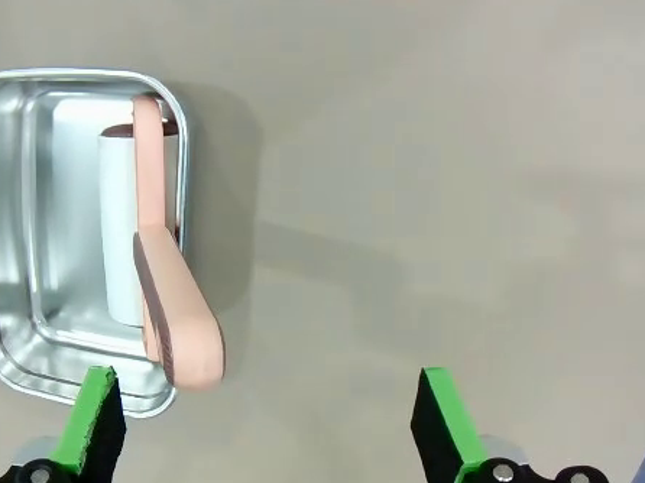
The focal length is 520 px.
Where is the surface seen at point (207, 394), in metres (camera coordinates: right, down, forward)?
(-0.074, 0.100, 0.327)

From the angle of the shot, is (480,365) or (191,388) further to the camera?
(480,365)

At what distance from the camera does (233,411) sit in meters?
0.33

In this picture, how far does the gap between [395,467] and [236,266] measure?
0.18 metres

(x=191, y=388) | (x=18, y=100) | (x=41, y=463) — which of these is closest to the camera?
(x=41, y=463)

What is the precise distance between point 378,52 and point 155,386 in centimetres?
22.1

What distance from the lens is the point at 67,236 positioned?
0.977 ft

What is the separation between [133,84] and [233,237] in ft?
0.34

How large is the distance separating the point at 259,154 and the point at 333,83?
55mm

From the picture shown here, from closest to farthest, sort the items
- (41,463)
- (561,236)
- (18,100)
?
(41,463), (18,100), (561,236)

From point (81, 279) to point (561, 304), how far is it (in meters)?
0.30

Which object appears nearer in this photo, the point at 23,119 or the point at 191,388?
the point at 191,388

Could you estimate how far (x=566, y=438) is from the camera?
0.33 meters

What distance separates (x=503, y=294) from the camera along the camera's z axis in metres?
0.30

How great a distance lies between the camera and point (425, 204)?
0.942 feet

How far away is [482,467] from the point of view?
95mm

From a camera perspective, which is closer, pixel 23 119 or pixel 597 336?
pixel 23 119

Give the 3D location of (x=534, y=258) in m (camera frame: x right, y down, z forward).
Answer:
(0.126, 0.010, 0.295)

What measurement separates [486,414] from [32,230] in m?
0.32

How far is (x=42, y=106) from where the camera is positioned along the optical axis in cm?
26.9

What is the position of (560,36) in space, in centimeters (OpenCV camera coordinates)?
(13.4, -11.3, 25.7)

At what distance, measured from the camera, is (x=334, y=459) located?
34.1cm

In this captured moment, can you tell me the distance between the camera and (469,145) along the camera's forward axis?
27.7 cm
